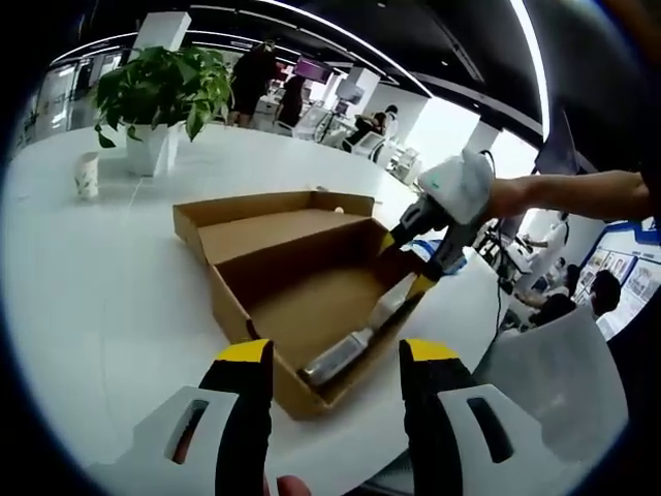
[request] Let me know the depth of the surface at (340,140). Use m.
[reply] 3.108 m
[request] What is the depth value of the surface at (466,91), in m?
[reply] 3.193 m
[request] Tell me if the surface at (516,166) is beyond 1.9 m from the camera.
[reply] yep
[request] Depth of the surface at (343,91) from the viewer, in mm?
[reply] 3234 mm
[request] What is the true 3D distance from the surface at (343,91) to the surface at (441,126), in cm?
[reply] 280.7 cm
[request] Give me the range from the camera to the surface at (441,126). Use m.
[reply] 4.468 m
